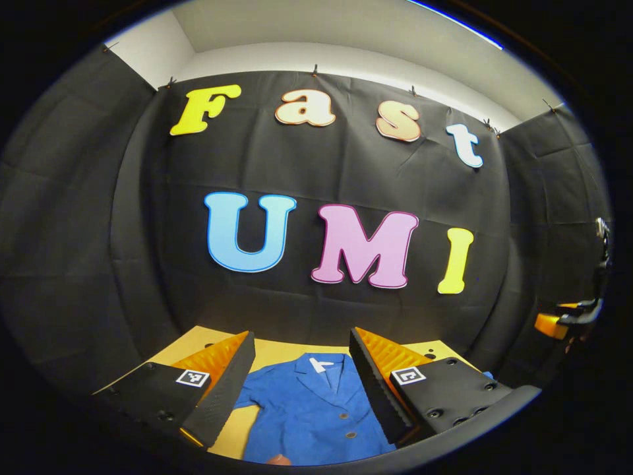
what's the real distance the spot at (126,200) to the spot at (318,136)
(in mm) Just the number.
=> 867
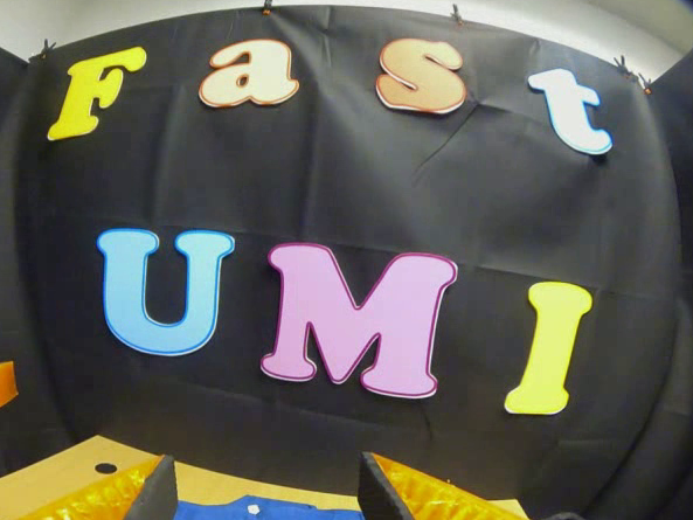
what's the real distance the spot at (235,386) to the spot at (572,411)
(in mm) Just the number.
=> 788
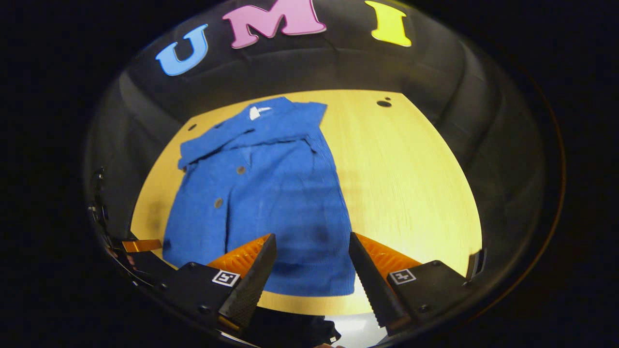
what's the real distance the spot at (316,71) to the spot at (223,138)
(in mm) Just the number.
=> 458
